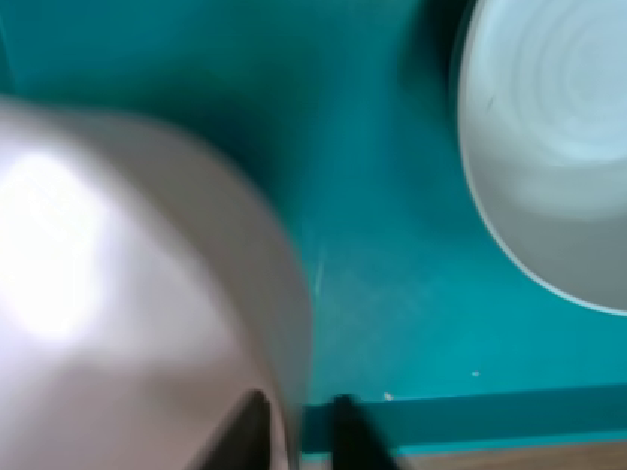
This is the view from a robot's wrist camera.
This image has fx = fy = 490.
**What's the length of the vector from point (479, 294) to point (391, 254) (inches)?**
1.5 in

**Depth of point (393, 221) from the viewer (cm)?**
16.8 cm

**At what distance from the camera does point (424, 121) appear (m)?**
0.156 m

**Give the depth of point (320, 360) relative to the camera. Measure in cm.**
18.8 cm

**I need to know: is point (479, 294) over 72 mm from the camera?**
yes

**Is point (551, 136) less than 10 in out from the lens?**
yes

